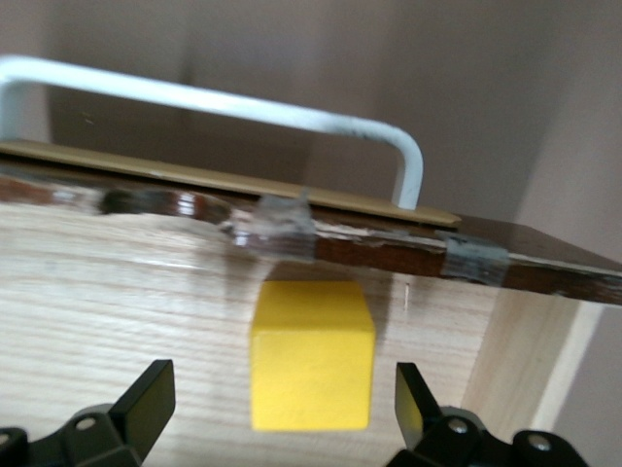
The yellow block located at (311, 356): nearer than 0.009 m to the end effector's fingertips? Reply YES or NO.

NO

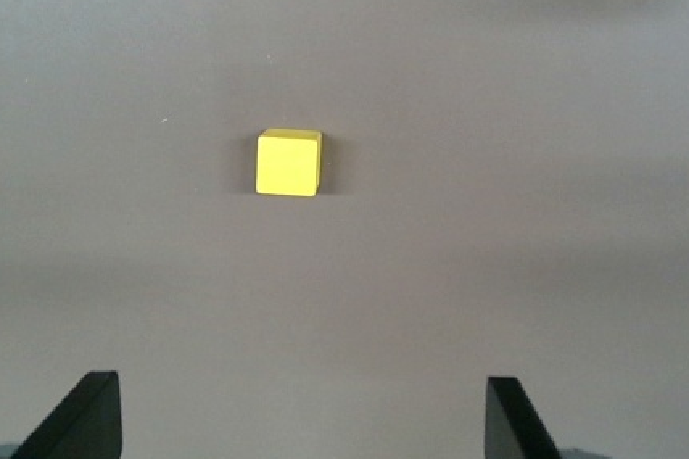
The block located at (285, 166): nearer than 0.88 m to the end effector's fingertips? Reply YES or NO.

YES

